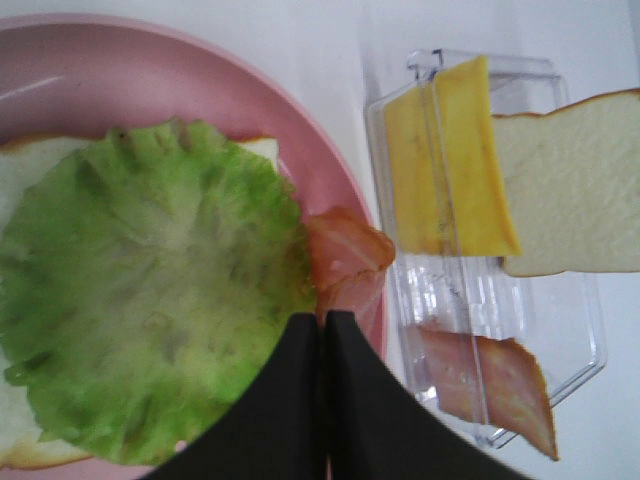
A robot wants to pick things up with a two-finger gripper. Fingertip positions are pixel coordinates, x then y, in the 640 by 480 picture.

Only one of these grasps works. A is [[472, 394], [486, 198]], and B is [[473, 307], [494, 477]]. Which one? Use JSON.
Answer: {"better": "B", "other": "finger_hits_object"}

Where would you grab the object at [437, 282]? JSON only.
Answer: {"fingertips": [[497, 316], [503, 453]]}

